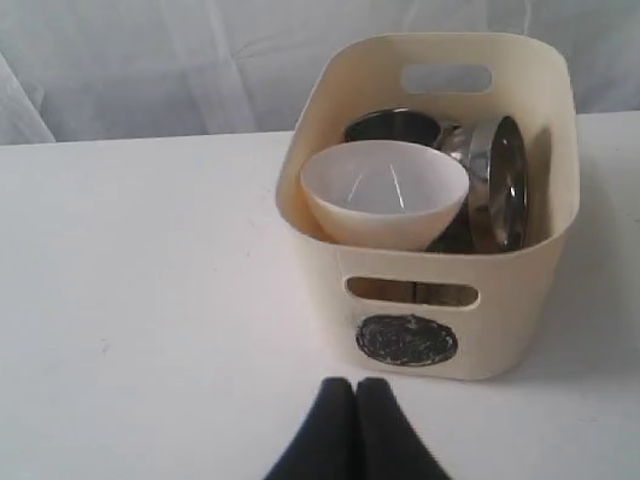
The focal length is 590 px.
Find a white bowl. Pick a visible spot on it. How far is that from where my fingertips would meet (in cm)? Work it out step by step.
Where the fingertips would meet: pixel (354, 421), depth ~ 12.0 cm
White bowl: pixel (379, 193), depth ~ 40.4 cm
Ahead = object depth - fingertip depth = 40.4 - 12.0 = 28.4 cm
Right of the fingertips ~ 2.1 cm
Down from the fingertips ~ -7.9 cm
Total distance = sqrt(ahead**2 + right**2 + down**2) = sqrt(28.4**2 + 2.1**2 + (-7.9)**2) = 29.6 cm
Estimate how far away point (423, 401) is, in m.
0.42
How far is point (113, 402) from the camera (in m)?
0.44
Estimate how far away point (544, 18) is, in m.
0.61
